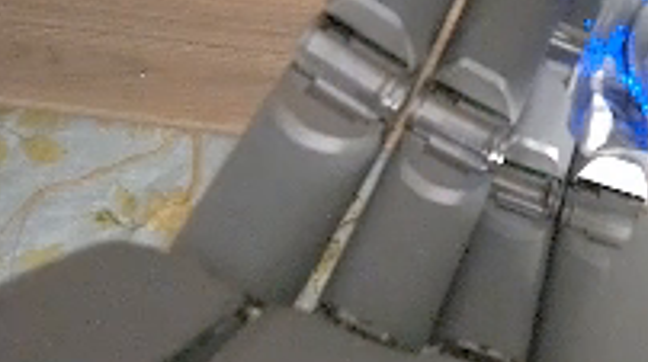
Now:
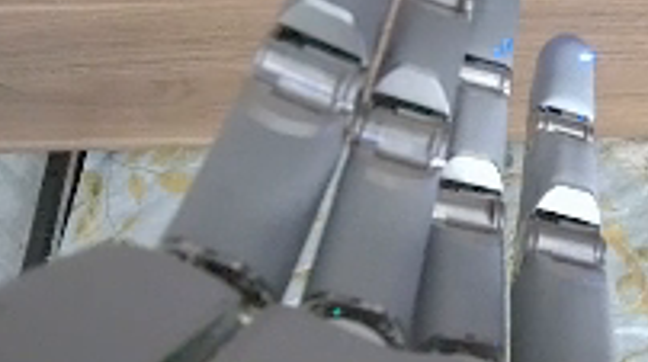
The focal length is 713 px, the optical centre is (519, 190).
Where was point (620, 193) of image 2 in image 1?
hidden
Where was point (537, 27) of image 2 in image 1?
hidden
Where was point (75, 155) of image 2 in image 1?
out of view
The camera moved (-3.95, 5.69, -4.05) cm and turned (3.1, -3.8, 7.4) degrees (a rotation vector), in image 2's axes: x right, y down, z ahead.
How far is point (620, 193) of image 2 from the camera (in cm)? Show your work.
In image 1: hidden, so can't triangulate
Depth by eye ≈ 59.0 cm
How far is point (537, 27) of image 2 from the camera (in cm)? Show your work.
In image 1: hidden, so can't triangulate
Depth by eye ≈ 51.9 cm
